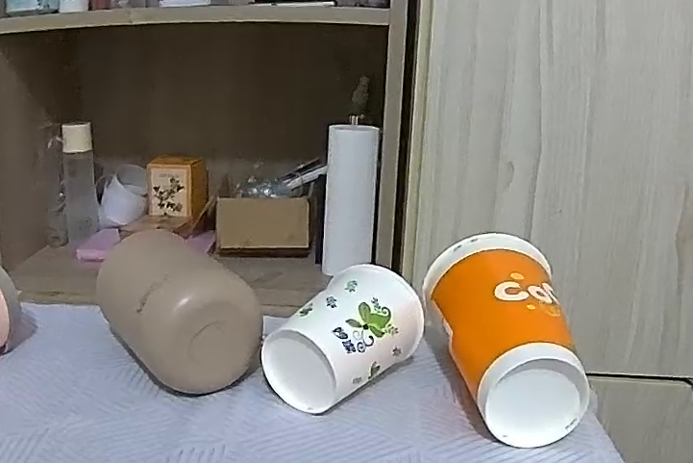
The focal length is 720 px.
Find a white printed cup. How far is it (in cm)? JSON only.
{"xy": [343, 337], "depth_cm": 38.5}
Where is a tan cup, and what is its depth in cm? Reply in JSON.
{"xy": [183, 325], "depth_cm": 37.7}
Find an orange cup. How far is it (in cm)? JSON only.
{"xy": [509, 335], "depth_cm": 37.6}
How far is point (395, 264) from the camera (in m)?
0.794
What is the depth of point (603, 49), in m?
0.629
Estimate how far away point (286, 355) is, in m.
0.392
